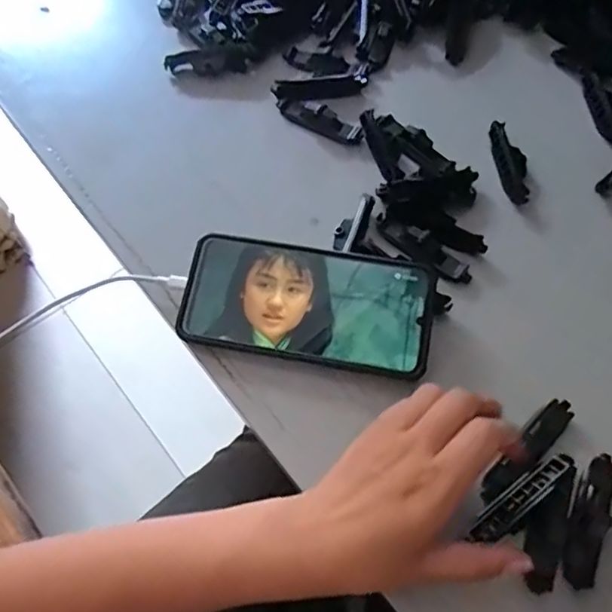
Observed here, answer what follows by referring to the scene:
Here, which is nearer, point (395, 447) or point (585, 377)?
point (395, 447)

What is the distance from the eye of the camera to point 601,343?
1.333ft

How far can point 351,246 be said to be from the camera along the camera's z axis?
1.380ft

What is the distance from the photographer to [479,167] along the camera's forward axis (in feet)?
1.516

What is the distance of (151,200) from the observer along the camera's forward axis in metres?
0.480

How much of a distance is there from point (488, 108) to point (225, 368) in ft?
1.046

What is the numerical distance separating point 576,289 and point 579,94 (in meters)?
0.199

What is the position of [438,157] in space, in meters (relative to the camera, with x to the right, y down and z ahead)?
(0.107, -0.121, 0.465)

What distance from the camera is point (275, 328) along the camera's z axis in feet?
1.270

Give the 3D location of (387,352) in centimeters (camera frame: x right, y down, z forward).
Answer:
(5.3, 3.0, 37.6)

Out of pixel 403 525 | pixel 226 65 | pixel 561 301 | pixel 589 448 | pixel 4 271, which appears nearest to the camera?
pixel 403 525

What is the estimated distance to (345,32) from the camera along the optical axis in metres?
0.530

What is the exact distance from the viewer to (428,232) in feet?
1.384

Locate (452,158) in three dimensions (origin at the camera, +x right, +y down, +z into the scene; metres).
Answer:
(0.119, -0.120, 0.465)

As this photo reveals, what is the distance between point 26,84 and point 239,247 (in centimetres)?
28.6

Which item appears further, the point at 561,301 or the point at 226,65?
the point at 226,65

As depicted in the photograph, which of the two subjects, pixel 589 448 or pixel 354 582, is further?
pixel 589 448

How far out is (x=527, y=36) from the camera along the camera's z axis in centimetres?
54.2

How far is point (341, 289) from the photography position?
1.283 ft

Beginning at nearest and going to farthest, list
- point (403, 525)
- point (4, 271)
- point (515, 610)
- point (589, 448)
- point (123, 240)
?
point (403, 525)
point (515, 610)
point (589, 448)
point (123, 240)
point (4, 271)

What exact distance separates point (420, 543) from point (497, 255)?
0.750 feet

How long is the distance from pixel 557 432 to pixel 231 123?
1.170 feet

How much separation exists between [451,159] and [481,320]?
14.2 cm
